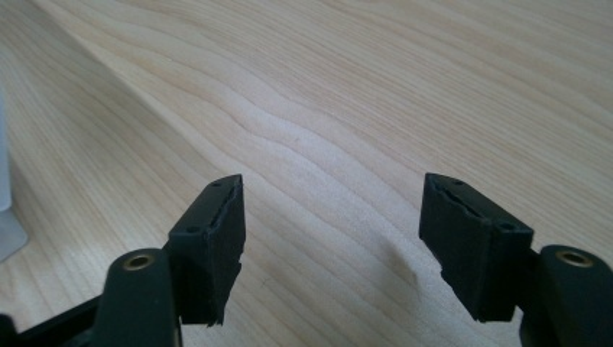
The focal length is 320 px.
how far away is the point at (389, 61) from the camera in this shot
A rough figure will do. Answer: 7 in
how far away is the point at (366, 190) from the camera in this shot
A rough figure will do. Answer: 5 in
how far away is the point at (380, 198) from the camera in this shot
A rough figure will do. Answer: 5 in
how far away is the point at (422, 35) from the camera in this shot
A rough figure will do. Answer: 7 in
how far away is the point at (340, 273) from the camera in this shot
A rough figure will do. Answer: 4 in
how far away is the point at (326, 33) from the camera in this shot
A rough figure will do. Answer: 7 in
